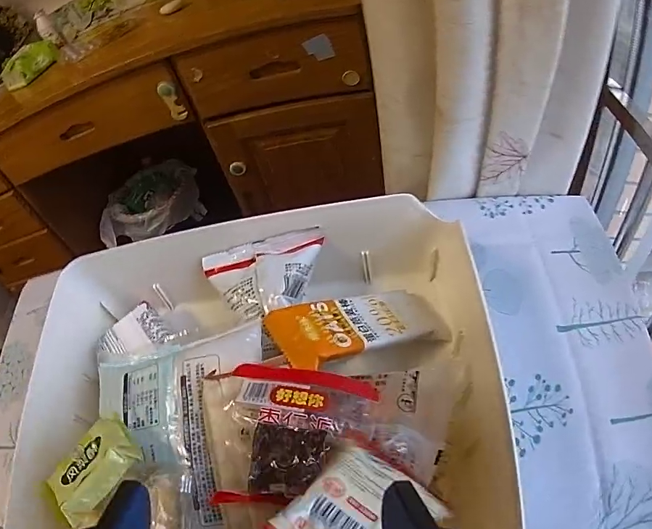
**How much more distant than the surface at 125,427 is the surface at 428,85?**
0.102 metres.

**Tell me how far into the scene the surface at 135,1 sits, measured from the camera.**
1.016 metres.

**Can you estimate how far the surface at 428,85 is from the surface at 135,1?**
1.093 metres.

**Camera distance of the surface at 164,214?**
1.169 metres.

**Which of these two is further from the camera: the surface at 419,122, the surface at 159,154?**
The surface at 159,154.

